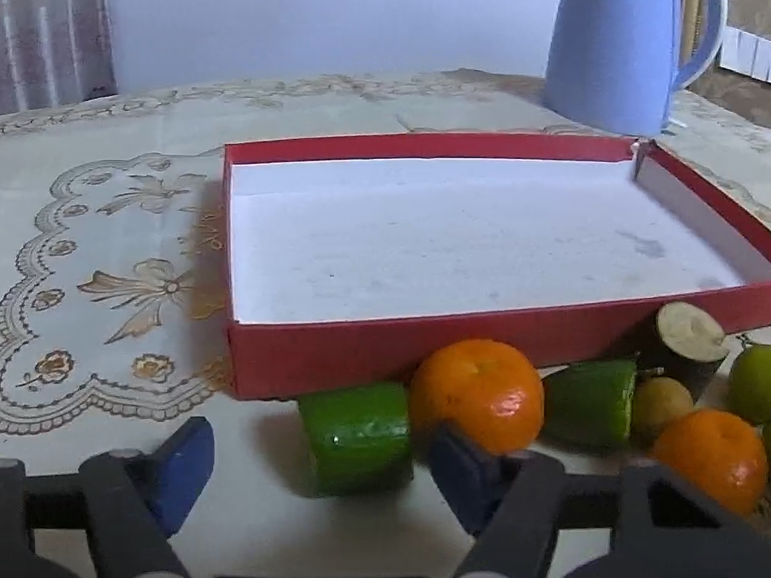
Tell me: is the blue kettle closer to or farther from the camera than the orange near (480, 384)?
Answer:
Farther.
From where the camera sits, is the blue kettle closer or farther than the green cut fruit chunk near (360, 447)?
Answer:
Farther.
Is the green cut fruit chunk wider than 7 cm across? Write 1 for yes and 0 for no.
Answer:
0
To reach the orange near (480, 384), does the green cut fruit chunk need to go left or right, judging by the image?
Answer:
Right.
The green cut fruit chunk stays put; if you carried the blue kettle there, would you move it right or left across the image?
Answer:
Left.
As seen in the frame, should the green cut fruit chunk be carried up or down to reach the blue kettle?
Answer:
Up.
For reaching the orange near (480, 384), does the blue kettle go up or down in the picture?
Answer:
Down.
